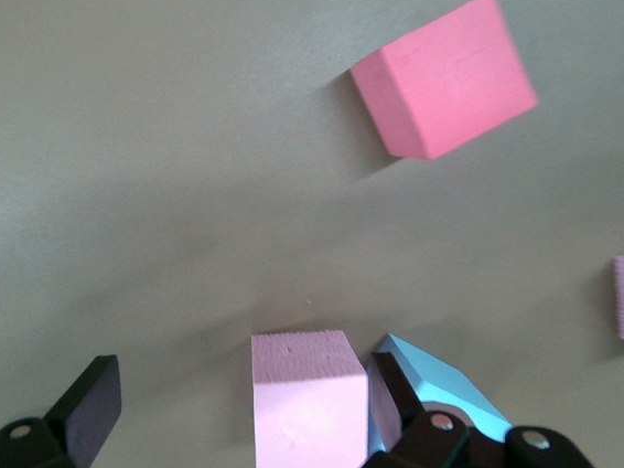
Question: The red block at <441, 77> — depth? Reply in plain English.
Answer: Estimated at 8 in.

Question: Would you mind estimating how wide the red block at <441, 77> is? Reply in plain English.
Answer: Maybe 3 in.

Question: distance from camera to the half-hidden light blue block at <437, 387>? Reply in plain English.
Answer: Somewhere near 9 in.

